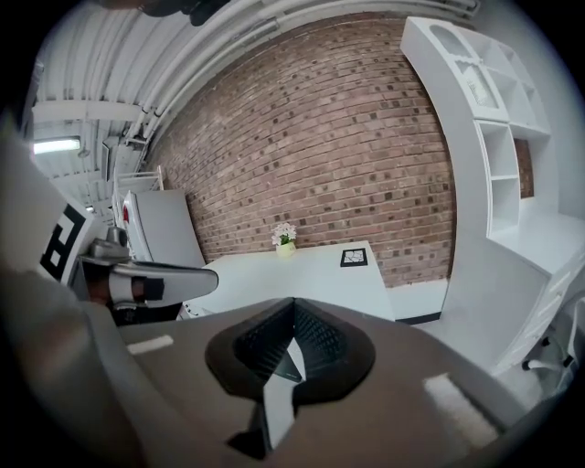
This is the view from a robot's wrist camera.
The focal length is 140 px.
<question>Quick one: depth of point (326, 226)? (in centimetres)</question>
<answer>Roughly 83.6 centimetres.</answer>
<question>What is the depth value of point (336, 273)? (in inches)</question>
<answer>Roughly 20.1 inches.</answer>
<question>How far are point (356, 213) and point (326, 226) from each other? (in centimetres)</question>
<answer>Roughly 19.5 centimetres.</answer>
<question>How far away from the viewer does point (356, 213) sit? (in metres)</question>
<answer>Roughly 0.754 metres.</answer>
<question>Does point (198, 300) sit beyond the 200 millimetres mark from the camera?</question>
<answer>Yes.</answer>
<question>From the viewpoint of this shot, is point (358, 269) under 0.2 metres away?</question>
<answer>No.</answer>
